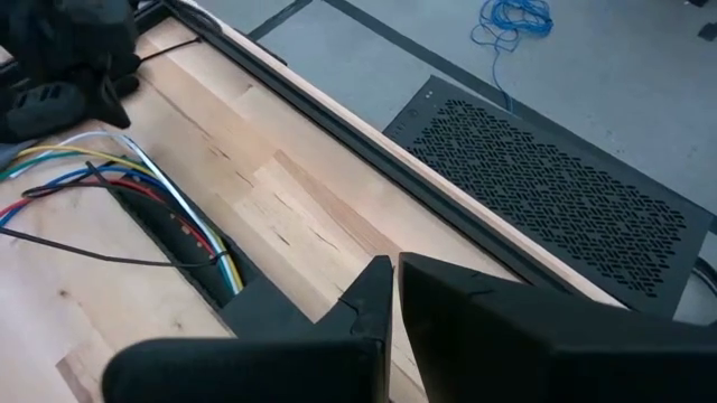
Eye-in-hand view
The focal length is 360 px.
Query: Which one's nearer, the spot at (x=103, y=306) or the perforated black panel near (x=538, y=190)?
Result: The spot at (x=103, y=306)
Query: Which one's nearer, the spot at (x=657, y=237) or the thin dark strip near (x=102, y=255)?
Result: The thin dark strip near (x=102, y=255)
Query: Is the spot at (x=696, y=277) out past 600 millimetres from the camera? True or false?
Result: True
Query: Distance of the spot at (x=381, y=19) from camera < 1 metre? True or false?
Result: False
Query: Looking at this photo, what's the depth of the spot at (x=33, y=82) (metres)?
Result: About 0.343 metres
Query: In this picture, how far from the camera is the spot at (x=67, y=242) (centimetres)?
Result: About 39.6 centimetres
